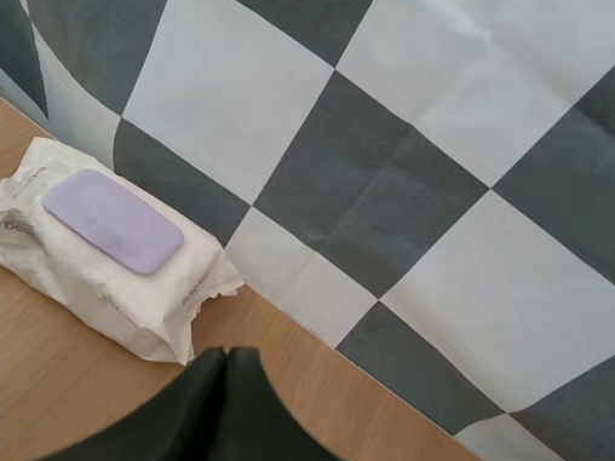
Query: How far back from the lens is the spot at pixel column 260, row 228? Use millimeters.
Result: 481 mm
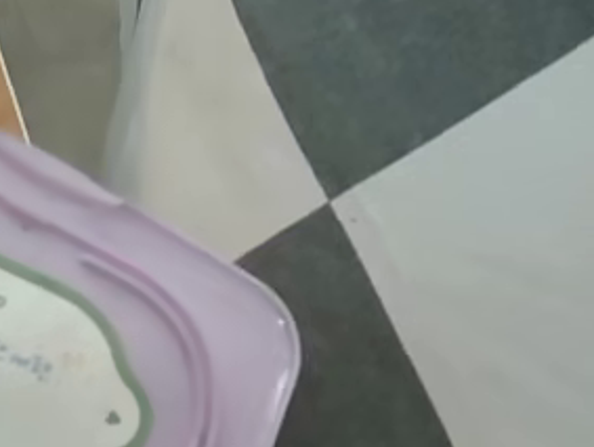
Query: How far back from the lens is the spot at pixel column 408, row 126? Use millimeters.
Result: 154 mm
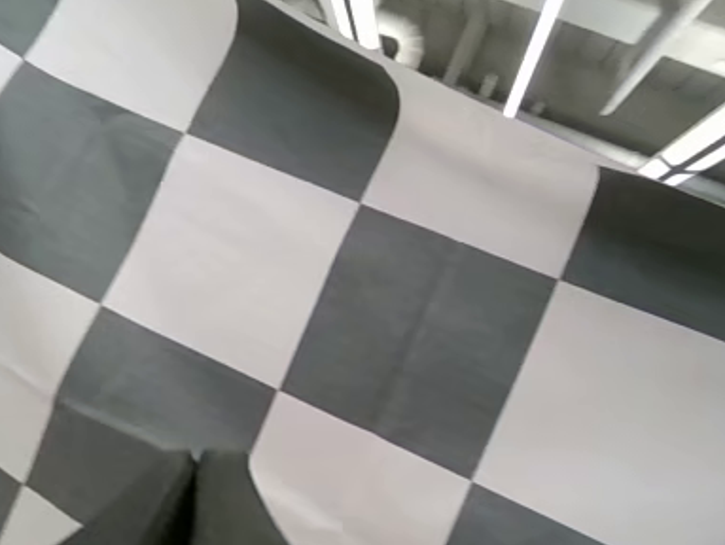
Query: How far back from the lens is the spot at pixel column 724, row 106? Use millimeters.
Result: 2594 mm
